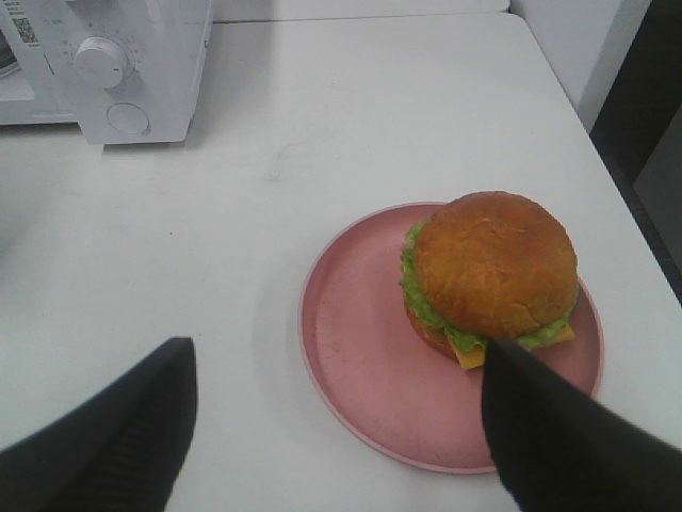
<question>Is the camera closer to point (646,180) than to point (640,348)?</question>
<answer>No.</answer>
<question>how far is point (60,259) from point (646,180) in real life
(Unit: m) Digits only.</question>
<answer>1.28</answer>
<question>When you look at this photo, can you tell me which of the two, point (594,116) or point (60,259), is positioned farther away from the camera that took it?</question>
<answer>point (594,116)</answer>
<question>depth from camera for point (376,161)
(Unit: m) Digits only.</question>
<answer>0.51</answer>
<question>Is point (660,139) farther from the camera than point (260,160), or is it the other way around?</question>
<answer>point (660,139)</answer>
